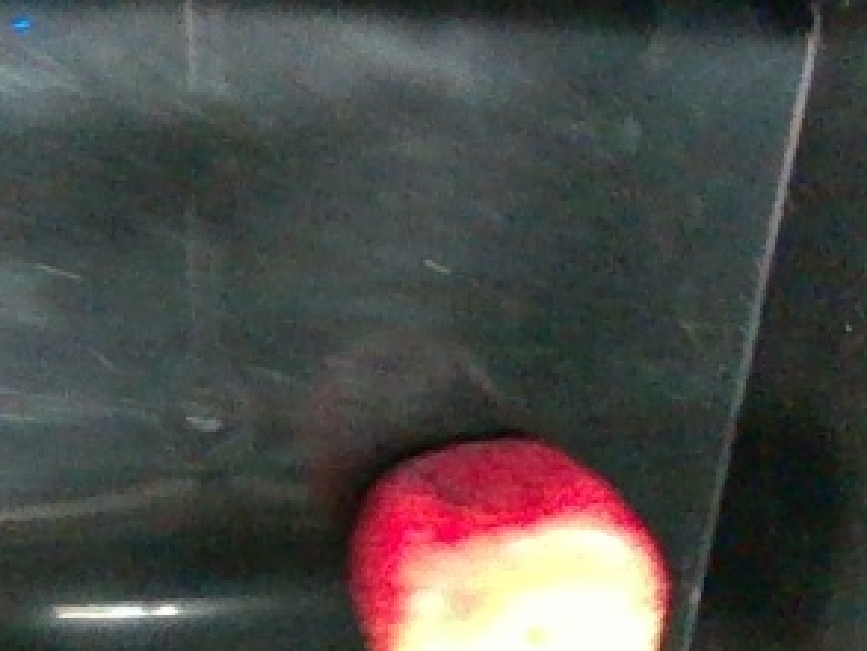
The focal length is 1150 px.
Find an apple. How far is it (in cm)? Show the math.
Location: (507, 572)
Edges: (365, 641), (654, 545)
Apparent span = √((654 - 365)² + (641 - 545)²) = 305 px
Physical span ≈ 7.3 cm
Distance = focal length · physical span / apparent span = 1150 · 7.3 / 305 = 27.5 cm
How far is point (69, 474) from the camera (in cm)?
29.0
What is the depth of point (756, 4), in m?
0.283
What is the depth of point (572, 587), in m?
0.261
